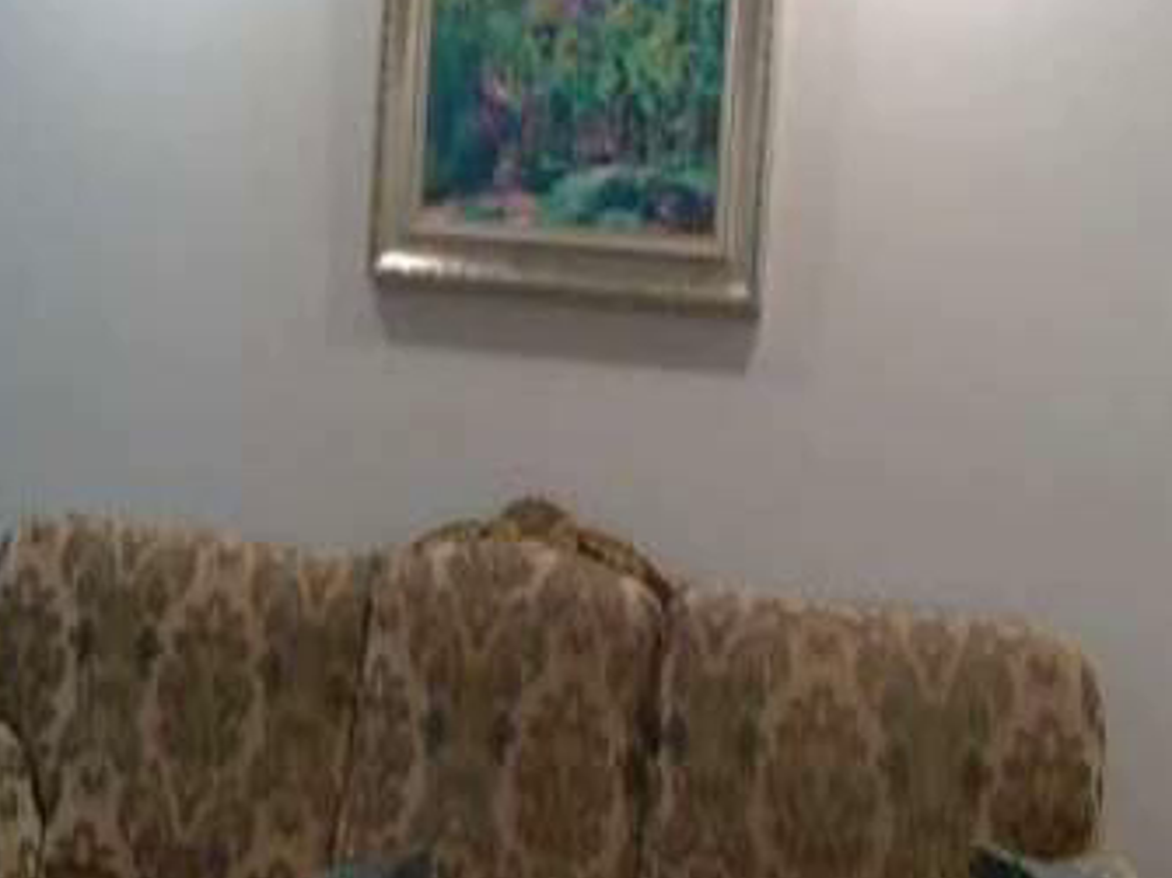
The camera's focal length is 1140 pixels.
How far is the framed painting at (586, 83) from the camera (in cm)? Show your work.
Actual size ≈ 77.1 cm
Opposite edges: (380, 73), (768, 93)
Apparent size = √((768 - 380)² + (93 - 73)²) = 389 px
Distance = focal length · actual size / apparent size = 1140 · 77.1 / 389 = 225.9 cm
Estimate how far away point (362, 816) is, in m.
1.96
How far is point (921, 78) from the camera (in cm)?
217.8
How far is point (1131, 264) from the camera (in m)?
2.14
